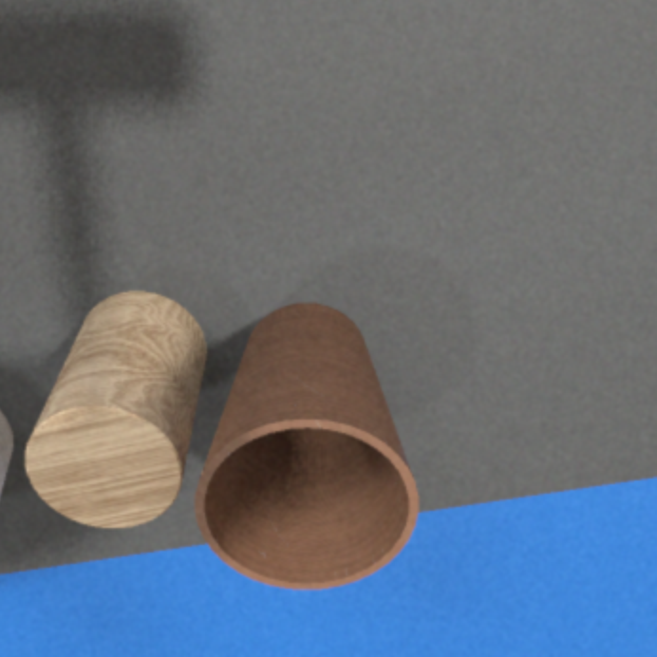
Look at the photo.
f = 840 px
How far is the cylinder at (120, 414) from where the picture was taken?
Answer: approximately 25.9 centimetres
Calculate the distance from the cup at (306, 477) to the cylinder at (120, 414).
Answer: approximately 8.7 centimetres
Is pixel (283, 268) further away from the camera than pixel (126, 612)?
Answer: no
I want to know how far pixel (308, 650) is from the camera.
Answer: approximately 43.3 centimetres
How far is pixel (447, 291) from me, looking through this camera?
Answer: approximately 33.1 centimetres
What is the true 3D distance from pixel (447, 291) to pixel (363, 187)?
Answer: approximately 5.4 centimetres
